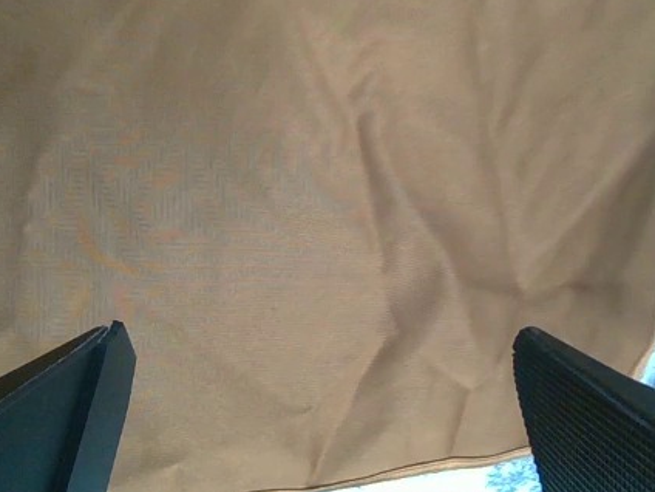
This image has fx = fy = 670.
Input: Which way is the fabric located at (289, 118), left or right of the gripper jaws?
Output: left
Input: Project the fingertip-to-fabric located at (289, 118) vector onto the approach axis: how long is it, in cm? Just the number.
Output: 9.9
